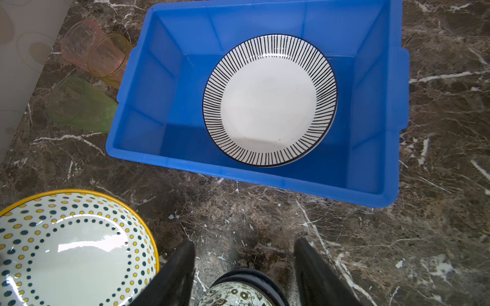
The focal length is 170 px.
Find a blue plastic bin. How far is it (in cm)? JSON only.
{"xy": [191, 32], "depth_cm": 30.9}
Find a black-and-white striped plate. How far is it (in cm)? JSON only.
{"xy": [269, 100], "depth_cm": 27.8}
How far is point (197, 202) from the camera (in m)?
0.30
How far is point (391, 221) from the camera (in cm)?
24.1
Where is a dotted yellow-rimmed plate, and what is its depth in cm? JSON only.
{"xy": [79, 253], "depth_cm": 23.1}
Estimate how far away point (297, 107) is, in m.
0.27
